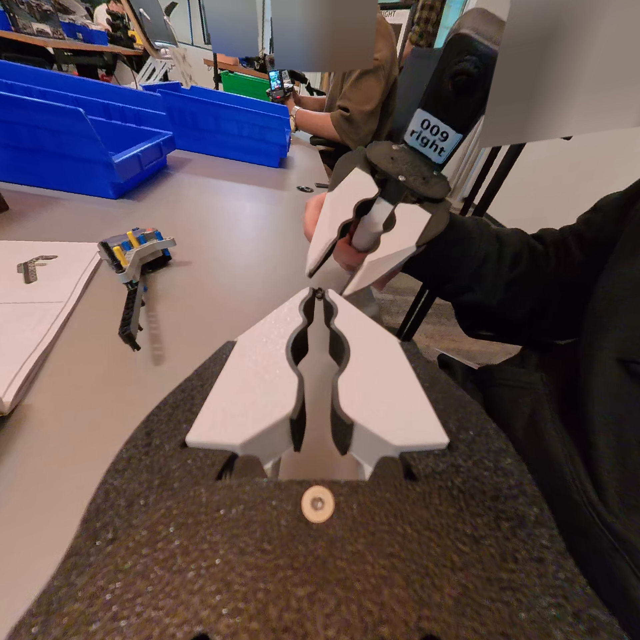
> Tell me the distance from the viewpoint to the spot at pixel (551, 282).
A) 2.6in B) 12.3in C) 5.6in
B) 12.3in
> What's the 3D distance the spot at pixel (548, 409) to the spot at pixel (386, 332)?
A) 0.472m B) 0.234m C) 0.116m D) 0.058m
B) 0.234m
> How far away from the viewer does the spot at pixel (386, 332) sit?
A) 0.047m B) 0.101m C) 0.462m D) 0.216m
B) 0.101m
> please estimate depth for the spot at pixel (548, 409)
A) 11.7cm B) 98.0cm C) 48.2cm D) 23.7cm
D) 23.7cm
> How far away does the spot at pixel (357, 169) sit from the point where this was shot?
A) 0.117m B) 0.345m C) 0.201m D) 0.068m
C) 0.201m
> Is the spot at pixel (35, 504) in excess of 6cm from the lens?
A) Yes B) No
A) Yes
